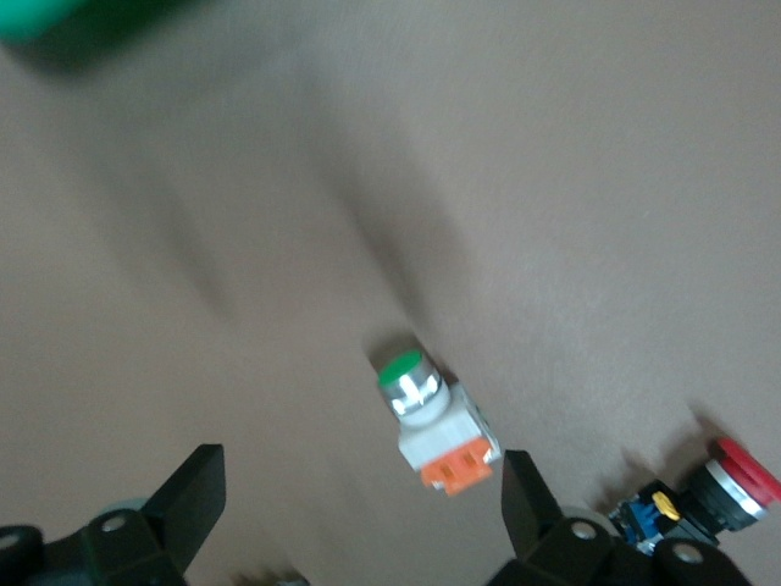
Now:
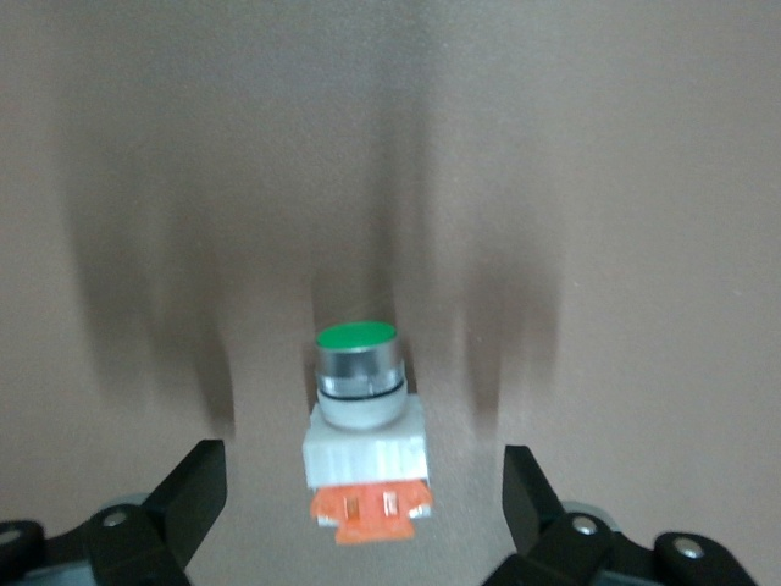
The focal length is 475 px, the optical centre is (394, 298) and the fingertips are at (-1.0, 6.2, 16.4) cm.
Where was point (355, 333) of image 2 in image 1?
[398, 366]
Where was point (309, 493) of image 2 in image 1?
[417, 473]
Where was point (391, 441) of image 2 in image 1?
[449, 422]
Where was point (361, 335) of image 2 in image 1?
[402, 365]
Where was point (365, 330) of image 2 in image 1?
[403, 361]
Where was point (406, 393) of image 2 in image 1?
[447, 386]
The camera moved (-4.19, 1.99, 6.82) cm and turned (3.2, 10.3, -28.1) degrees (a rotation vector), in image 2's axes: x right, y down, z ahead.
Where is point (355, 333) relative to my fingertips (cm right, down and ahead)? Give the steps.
In image 1: (398, 366)
Lens distortion: small
Without the rotation = (398, 366) rotated by (-3.2, -10.3, 28.1) degrees = (275, 367)
Parallax in x = 275 - 355 = -80 px
Pixels from centre = 275 - 394 = -119 px
Depth = (focal length · move right - pixels from centre · move ahead) / parallax = (475 · (-4.19) - (-119) · 6.82) / (-80) = (-1990.25 - (-811.58)) / (-80) = -1178.67 / (-80) = 14.7 cm
Right of the camera = (x - centre x) · depth / focal length = (355 - 394) · 14.7 / 475 = -1.2 cm
Down from the camera = (y - centre y) · depth / focal length = (333 - 298) · 14.7 / 475 = 1.1 cm
Offset = (right, down, depth) - fingertips = (-1.2, 1.1, 14.7) - (-1.0, 6.2, 16.4) = (-0.2, -5.1, -1.7) cm
If I closed now, would that point be between the fingertips? no
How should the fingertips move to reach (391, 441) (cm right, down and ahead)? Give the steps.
In image 1: (449, 422)
Lens distortion: small
Without the rotation = (449, 422) rotated by (-3.2, -10.3, 28.1) degrees = (294, 442)
Parallax in x = 294 - 391 = -97 px
Pixels from centre = 294 - 394 = -100 px
Depth = (focal length · move right - pixels from centre · move ahead) / parallax = (475 · (-4.19) - (-100) · 6.82) / (-97) = (-1990.25 - (-682)) / (-97) = -1308.25 / (-97) = 13.5 cm
Right of the camera = (x - centre x) · depth / focal length = (391 - 394) · 13.5 / 475 = -0.1 cm
Down from the camera = (y - centre y) · depth / focal length = (441 - 298) · 13.5 / 475 = 4.1 cm
Offset = (right, down, depth) - fingertips = (-0.1, 4.1, 13.5) - (-1.0, 6.2, 16.4) = (0.9, -2.1, -2.9) cm
If I closed now, would that point be between the fingertips? no
